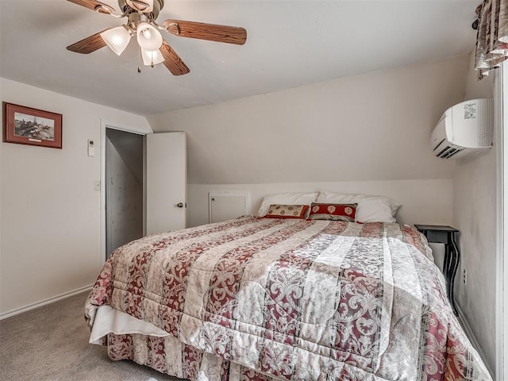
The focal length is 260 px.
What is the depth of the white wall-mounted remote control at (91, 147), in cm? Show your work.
Opposite edges: (91, 139), (91, 156)
Actual size across the view ~ 19.1 cm
Apparent size = 156 - 139 = 17 px
Distance = focal length * actual size / apparent size = 260 * 19.1 / 17 = 292.1 cm
